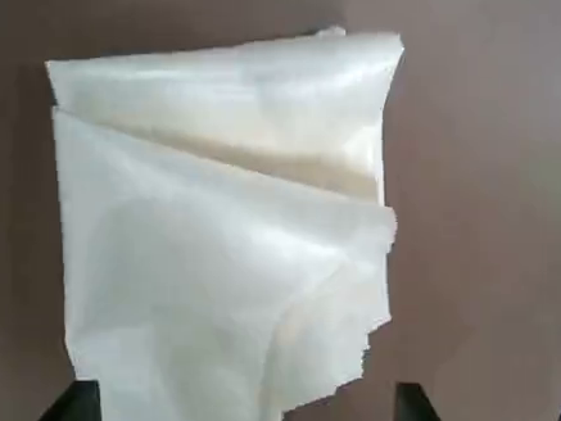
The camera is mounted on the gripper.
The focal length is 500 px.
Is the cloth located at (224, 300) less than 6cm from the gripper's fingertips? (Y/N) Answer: N.
